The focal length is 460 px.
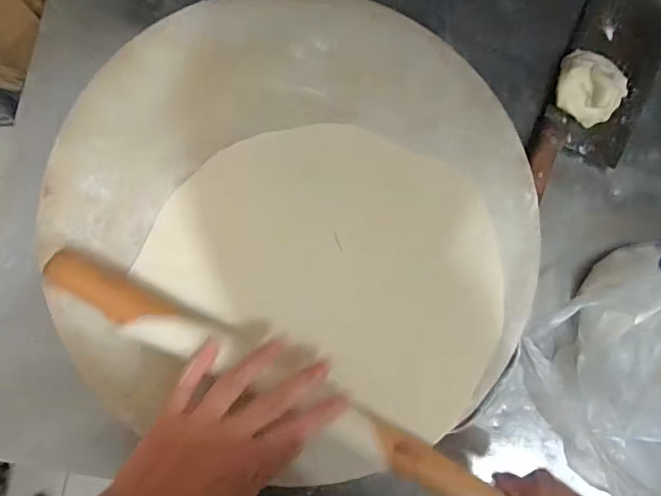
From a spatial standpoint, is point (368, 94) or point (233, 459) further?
point (368, 94)

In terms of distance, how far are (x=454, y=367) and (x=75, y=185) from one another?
0.310 metres

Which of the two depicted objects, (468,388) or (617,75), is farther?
(617,75)

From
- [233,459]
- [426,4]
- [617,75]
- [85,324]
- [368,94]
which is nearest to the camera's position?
[233,459]

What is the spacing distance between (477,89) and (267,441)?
1.011 feet

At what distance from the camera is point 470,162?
370 mm

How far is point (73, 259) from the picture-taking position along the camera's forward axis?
12.80 inches

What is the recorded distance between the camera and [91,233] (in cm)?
33.5

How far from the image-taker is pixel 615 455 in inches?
16.42

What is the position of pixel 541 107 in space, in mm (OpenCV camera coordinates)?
(235, -155, 506)

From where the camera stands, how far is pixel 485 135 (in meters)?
0.368

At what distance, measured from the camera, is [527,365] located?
490 mm

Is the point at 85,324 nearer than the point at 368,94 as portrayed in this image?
Yes

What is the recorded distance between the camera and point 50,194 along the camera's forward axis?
1.096ft

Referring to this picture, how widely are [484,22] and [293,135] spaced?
0.310 metres

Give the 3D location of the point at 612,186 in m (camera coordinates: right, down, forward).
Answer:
(0.317, -0.069, 0.502)

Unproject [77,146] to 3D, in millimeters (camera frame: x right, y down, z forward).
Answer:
(-175, -69, 337)

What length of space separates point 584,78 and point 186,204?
40.7 cm

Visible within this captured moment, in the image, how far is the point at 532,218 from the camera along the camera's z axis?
366mm

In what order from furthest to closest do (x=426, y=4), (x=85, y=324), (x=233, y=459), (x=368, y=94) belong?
(x=426, y=4) > (x=368, y=94) > (x=85, y=324) > (x=233, y=459)

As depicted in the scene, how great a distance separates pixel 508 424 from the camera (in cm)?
48.9

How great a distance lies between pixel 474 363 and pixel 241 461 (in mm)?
189
